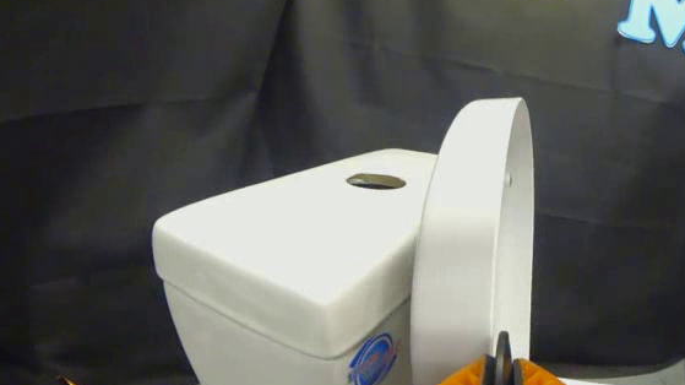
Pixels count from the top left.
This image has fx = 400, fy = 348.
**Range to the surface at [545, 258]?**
~35.1 inches

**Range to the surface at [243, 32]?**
~36.0 inches

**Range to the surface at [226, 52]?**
~35.5 inches

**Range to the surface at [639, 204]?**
~31.3 inches

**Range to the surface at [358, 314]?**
~6.1 inches

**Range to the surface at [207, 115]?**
~36.1 inches

